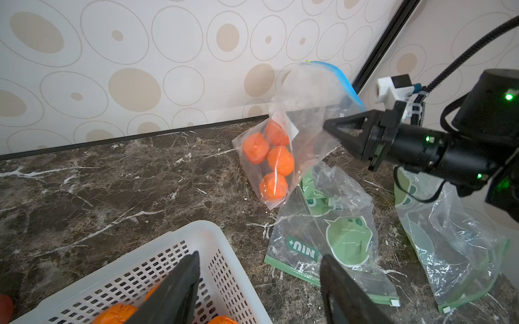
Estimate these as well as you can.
Query: Does the green zip strip located at (382, 299) come before or after the image centre in a right-to-left scan?
Result: before
Query: Does dragging the green zip strip located at (382, 299) rightward take it away from the middle of the image?
Result: yes
